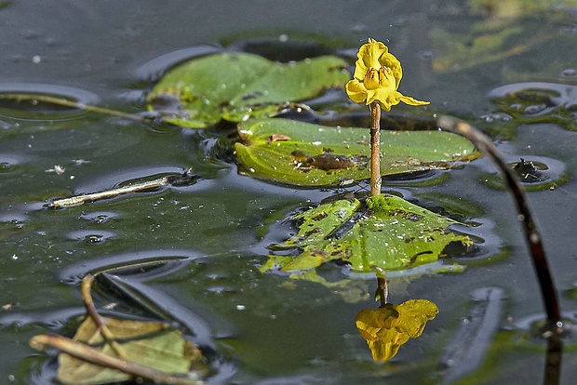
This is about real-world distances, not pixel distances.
distance between point x=126, y=266 and point x=81, y=188: 0.057 meters
the thin brown stick @ x=522, y=217 camera depth: 0.242 meters
sensor-to-point x=537, y=144 distance: 0.356 meters
distance from point x=448, y=193 to the thin brown stick @ x=522, y=217: 0.086 meters
